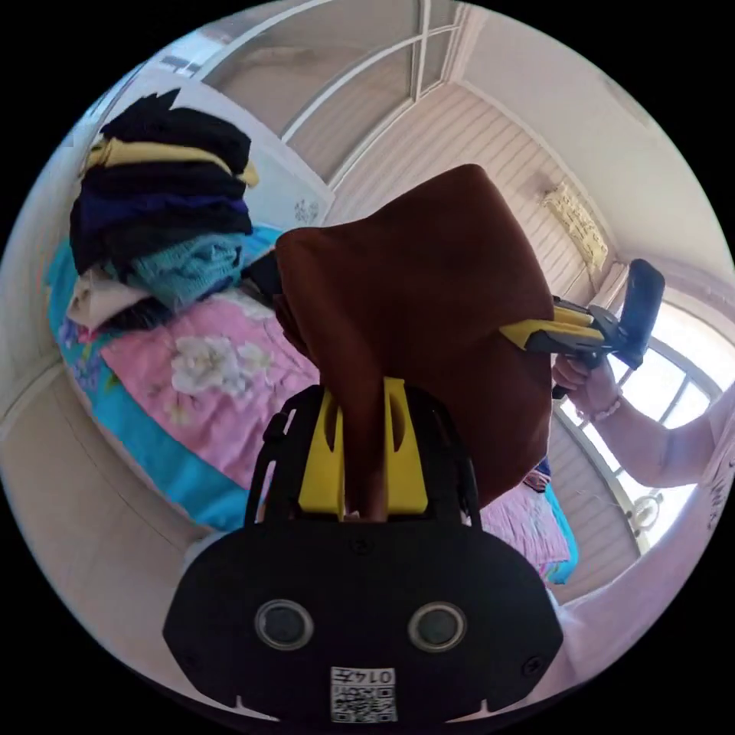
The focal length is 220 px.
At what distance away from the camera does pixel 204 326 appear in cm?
29.5

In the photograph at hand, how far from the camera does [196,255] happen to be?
230 mm

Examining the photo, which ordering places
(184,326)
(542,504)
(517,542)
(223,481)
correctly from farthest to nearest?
(542,504) → (517,542) → (184,326) → (223,481)

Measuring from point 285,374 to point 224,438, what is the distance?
0.158 metres

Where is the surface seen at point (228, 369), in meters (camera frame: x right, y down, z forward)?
(-0.212, -0.010, 0.282)

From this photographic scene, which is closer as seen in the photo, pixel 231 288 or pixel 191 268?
pixel 191 268

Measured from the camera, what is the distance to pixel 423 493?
2.49 inches

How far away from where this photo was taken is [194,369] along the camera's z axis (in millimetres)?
241

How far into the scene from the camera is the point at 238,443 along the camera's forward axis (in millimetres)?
237

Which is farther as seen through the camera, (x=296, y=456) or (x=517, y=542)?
(x=517, y=542)

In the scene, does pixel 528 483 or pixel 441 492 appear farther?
pixel 528 483

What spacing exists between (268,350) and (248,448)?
0.191 meters

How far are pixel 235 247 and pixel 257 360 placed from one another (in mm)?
214

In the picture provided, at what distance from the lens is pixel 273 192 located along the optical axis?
0.822m

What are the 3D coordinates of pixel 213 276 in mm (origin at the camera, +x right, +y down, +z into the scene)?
(-274, -176, 296)

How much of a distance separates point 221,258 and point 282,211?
3.671ft

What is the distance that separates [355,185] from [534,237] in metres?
1.774

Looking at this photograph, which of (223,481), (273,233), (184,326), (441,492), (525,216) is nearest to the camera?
(441,492)

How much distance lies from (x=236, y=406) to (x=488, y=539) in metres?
0.305

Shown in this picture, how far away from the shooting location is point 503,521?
17.10 inches

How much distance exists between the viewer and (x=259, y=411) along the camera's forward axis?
0.283 meters

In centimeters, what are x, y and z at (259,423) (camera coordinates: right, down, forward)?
(-15.2, 6.6, 27.2)

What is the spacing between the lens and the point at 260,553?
0.041 metres
